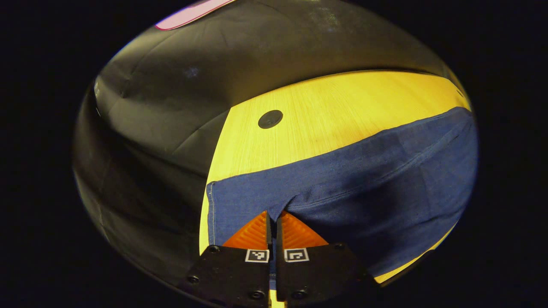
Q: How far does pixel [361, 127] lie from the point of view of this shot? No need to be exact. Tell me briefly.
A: Somewhere near 173 millimetres.
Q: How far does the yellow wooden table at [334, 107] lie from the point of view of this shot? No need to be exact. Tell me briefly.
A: Somewhere near 218 millimetres.
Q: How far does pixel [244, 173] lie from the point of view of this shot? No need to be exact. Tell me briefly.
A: Somewhere near 225 millimetres.
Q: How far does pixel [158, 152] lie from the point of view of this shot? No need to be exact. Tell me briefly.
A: Somewhere near 386 millimetres.
